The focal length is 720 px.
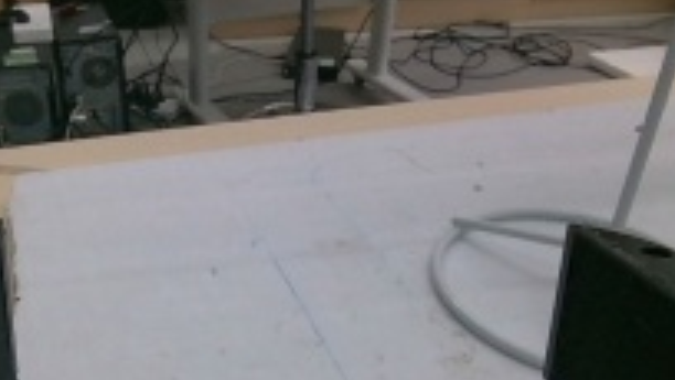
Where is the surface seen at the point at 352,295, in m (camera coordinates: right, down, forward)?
(0.006, 0.052, 0.356)

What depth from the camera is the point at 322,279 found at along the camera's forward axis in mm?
365

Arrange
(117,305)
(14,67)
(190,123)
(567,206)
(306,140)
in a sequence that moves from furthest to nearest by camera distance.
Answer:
(190,123), (14,67), (306,140), (567,206), (117,305)

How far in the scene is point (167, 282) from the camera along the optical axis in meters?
0.353

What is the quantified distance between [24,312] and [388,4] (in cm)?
196.0

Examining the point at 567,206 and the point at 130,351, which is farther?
the point at 567,206

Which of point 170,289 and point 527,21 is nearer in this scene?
point 170,289

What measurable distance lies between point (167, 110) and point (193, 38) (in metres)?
0.229

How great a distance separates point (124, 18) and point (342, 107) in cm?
108.4

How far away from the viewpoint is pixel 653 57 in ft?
8.930

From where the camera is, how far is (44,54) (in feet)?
4.847

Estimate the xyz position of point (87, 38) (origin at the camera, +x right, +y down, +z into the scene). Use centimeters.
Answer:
(-58.6, -35.9, 163.1)

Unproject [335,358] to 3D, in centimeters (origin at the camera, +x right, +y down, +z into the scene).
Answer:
(-0.2, 7.3, 31.4)

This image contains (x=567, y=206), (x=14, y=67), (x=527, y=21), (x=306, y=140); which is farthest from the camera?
(x=527, y=21)

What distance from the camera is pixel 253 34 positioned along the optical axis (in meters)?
2.730

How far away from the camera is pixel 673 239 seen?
42.7cm

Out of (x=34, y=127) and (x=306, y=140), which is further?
(x=34, y=127)

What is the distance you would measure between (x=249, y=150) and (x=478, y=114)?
0.205 meters

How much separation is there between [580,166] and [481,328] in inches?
8.00

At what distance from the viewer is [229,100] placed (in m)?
2.204

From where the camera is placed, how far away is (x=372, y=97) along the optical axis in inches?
88.56

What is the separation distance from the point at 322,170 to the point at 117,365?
21.5cm

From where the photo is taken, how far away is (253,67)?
97.06 inches
